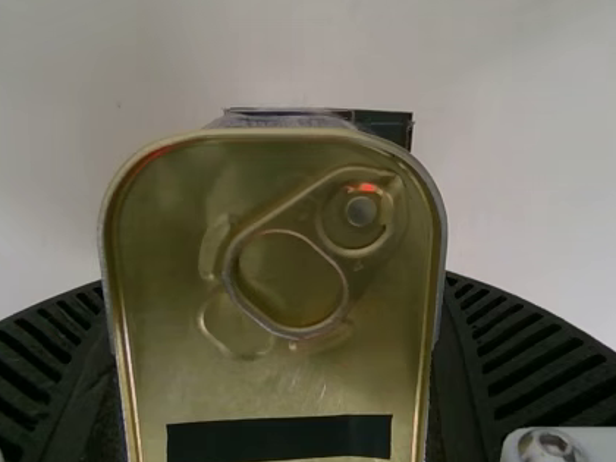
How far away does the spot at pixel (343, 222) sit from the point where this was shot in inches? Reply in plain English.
3.8 inches.
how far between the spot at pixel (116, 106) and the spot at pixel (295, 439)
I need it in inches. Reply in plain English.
About 5.2 inches, straight-line.
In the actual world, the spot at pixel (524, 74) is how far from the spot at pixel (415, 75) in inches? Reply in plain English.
Best guess: 1.8 inches.
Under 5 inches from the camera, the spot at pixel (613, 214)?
no
